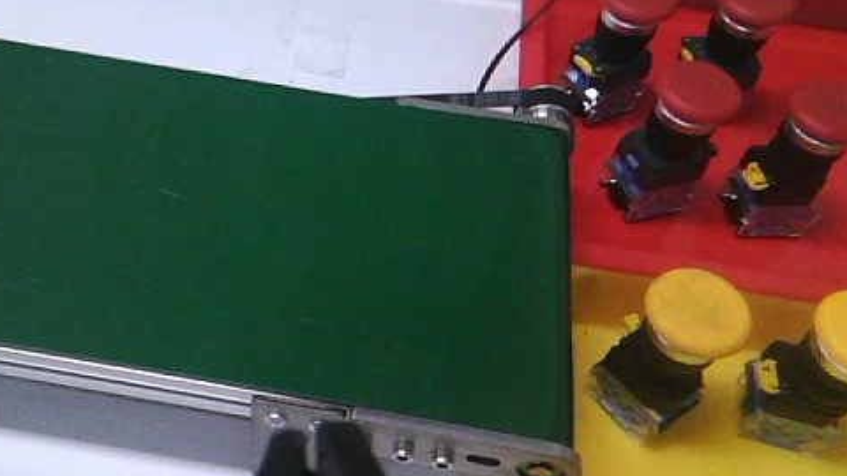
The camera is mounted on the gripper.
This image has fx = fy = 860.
Should the operator aim the camera further left or right to frame the yellow button at (699,321) in the middle?
Answer:
right
If the wrist turned the camera toward the red tray at (830,41), would it be turning right or left?
Answer:
right
After exchanging the two side halves of this picture, would the left half contain the part of the red tray at (830,41)?
Answer:
yes
